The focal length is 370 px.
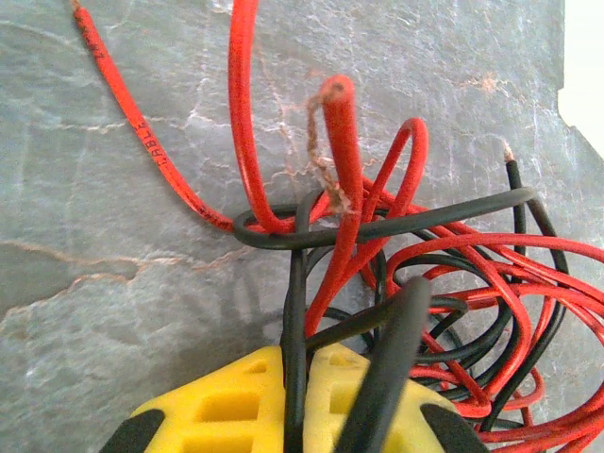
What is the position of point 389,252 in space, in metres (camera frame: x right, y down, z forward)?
(0.034, 0.009, 0.136)

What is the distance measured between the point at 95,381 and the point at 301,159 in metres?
0.08

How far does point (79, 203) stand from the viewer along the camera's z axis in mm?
79

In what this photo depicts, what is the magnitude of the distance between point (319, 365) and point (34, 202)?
6.7 cm

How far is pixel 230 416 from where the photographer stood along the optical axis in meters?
0.07

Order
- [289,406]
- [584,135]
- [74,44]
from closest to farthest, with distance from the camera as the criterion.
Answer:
[289,406] → [74,44] → [584,135]

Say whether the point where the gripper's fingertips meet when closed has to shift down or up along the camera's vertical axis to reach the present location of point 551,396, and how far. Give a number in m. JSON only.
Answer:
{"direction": "down", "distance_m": 0.062}

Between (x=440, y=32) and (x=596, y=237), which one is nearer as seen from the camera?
(x=440, y=32)

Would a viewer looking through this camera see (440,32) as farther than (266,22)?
Yes

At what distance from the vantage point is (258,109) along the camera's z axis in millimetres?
110

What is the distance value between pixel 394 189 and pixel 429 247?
0.148 ft

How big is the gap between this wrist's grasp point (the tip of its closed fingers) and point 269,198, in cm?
4.7

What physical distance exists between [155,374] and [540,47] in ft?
1.03

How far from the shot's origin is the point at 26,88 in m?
0.08

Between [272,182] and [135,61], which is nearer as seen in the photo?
[135,61]

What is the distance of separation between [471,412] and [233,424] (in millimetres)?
76

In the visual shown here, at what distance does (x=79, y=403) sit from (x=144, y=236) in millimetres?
37

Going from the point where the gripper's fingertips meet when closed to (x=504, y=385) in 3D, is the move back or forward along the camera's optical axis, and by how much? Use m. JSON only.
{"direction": "forward", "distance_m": 0.021}

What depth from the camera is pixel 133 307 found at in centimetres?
8.4

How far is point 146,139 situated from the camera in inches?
3.49

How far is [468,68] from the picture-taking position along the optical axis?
0.19 m

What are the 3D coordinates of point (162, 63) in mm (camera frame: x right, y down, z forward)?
(-34, -42, 94)

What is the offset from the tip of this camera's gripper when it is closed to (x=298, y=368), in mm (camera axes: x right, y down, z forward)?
(-1, -8, -24)

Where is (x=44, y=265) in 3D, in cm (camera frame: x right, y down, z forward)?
(-5.1, 0.8, 7.4)

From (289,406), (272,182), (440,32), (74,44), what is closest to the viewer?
(289,406)

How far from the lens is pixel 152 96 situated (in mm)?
91

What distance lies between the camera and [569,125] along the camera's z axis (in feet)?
0.91
